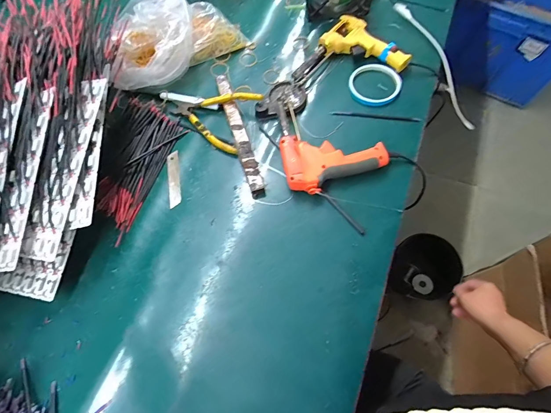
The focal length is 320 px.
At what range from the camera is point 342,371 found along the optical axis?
1.259 ft

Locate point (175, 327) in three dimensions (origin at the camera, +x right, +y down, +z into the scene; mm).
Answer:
(-128, 156, 414)

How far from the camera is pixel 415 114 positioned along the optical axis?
509mm

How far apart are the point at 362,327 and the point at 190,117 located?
41.0 cm

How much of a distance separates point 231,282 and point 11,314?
288 mm

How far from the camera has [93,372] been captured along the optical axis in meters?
0.401

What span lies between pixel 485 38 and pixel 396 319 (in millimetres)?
1069

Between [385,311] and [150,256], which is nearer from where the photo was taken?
[150,256]

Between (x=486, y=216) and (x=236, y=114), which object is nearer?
(x=236, y=114)

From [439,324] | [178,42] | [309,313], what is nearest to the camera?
[309,313]

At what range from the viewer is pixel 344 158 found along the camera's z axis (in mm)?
460

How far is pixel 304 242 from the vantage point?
17.66 inches

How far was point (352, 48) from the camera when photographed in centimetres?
56.3

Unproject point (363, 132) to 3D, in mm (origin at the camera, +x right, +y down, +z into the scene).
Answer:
(141, -119, 514)

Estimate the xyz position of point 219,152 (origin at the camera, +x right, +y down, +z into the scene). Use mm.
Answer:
(-88, -86, 510)

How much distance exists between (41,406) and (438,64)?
2.468 ft

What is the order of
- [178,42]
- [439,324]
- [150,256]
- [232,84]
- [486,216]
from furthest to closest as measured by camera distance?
[486,216]
[439,324]
[232,84]
[178,42]
[150,256]

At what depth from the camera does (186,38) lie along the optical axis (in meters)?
0.513

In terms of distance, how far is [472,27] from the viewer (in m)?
1.187

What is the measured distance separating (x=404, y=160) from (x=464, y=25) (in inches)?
43.01

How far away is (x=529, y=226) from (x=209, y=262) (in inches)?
55.16

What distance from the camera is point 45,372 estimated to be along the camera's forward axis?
0.398 m

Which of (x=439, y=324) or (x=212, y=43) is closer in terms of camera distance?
(x=212, y=43)
